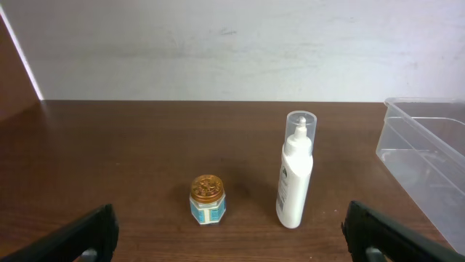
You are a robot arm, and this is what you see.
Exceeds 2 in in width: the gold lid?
No.

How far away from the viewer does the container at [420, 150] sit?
12.2 in or so.

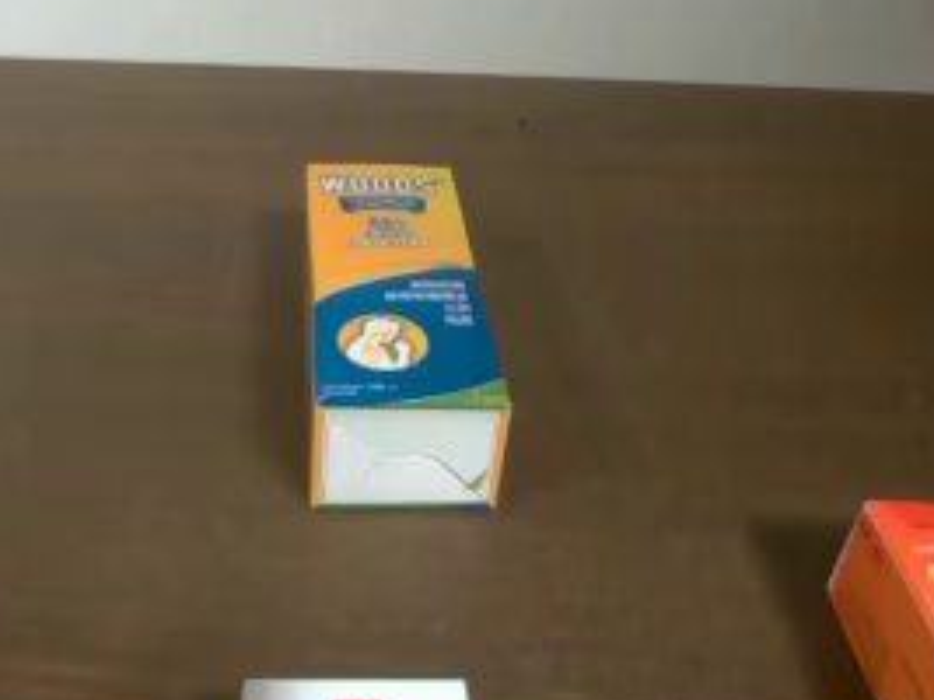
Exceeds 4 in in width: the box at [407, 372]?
No.

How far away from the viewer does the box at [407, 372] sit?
13.2 in or so.

